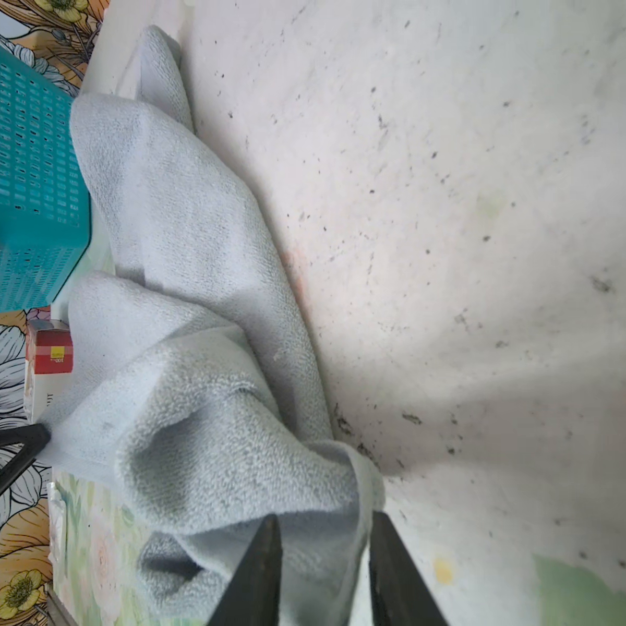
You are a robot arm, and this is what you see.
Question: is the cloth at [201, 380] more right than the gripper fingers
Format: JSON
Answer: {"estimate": false}

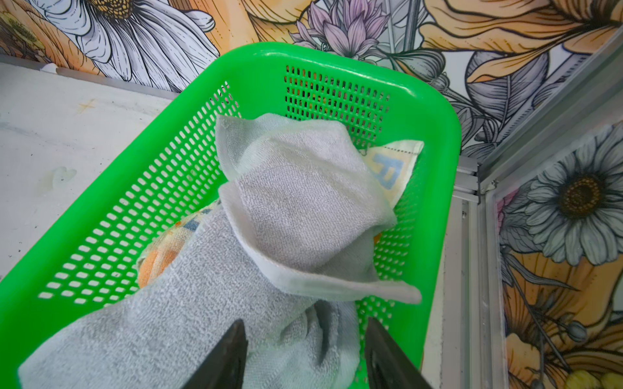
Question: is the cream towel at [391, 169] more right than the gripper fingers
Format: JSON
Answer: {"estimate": true}

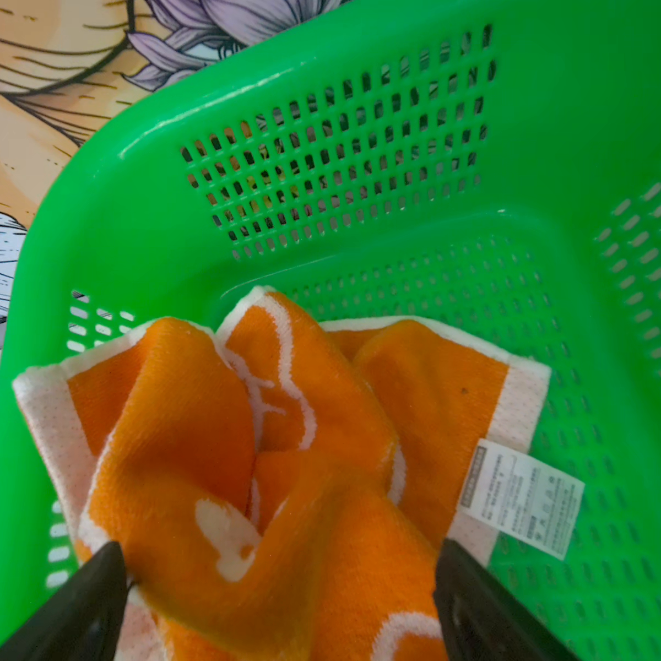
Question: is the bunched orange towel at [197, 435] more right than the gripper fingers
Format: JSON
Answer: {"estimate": false}

